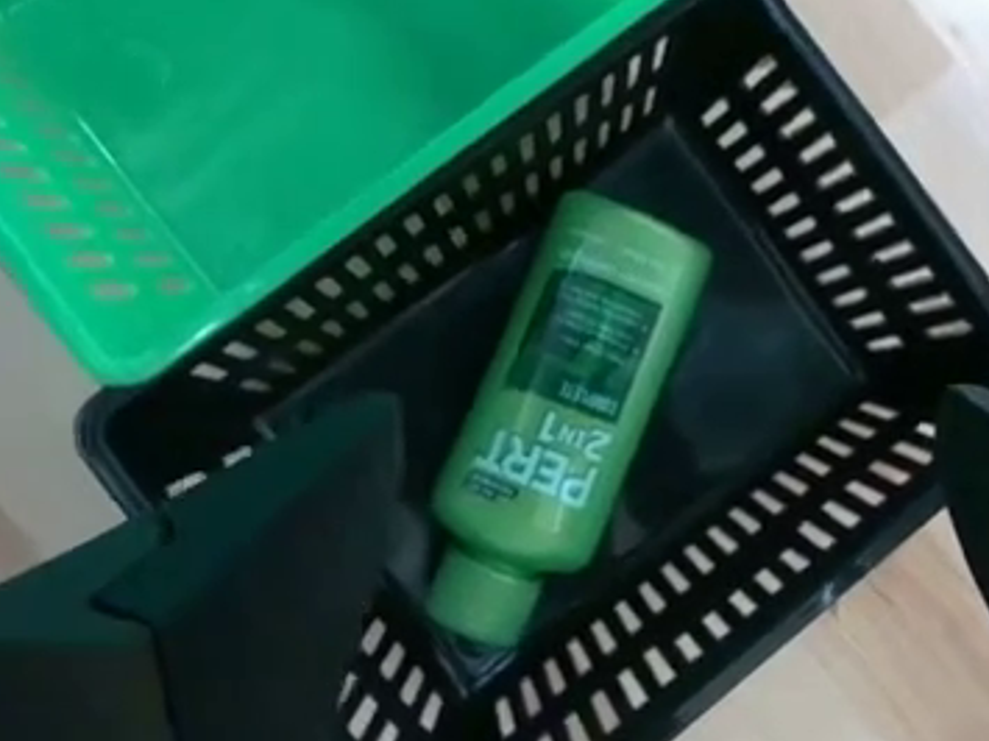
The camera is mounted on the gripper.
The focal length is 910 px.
wondering how long the green Pert bottle @ (566, 385) is
Reply in plain English. -> Lengthwise, the green Pert bottle @ (566, 385) comes in at around 9.9 centimeters.
How far back from the lens is the green Pert bottle @ (566, 385)? Reply in plain English. -> In camera coordinates, the green Pert bottle @ (566, 385) has a depth of 19.6 centimeters.
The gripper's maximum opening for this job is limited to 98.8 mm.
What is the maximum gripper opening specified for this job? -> 98.8 mm
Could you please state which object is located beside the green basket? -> A black slotted basket is next to the green basket.
How much jaw opening does the green Pert bottle @ (566, 385) require? Reply in plain English. -> Side to side, the width of the green Pert bottle @ (566, 385) is about 3.6 centimeters.
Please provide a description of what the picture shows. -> A green Pert 2in1 bottle lies in a black slotted basket beside a bright green basket on a light wood-toned surface, with dark gripper parts visible at the edges.
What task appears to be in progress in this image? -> Picking or placing an item
